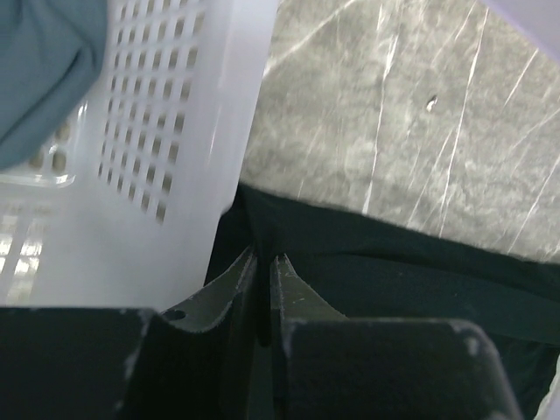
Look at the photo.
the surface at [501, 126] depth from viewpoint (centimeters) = 34.4
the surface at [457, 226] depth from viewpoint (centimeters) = 35.4
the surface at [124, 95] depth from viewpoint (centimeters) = 14.7
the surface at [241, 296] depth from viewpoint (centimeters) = 9.0
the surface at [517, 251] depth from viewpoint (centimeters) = 43.1
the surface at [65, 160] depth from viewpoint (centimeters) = 17.1
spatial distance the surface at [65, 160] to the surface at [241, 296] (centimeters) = 13.6
